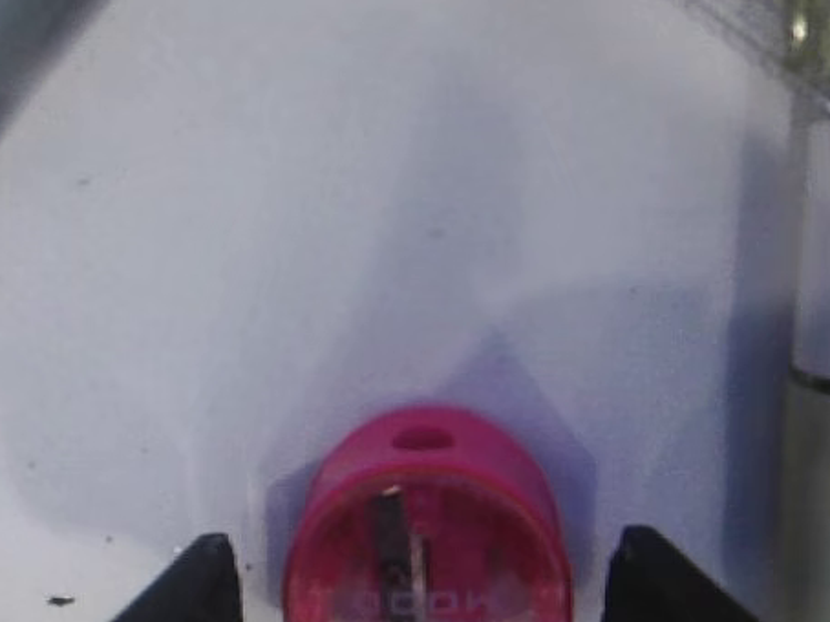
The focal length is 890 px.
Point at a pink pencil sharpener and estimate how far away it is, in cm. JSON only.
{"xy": [428, 580], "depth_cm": 11.2}
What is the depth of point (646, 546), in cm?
11.0
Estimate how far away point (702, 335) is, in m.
0.116
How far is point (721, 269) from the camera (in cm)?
11.3
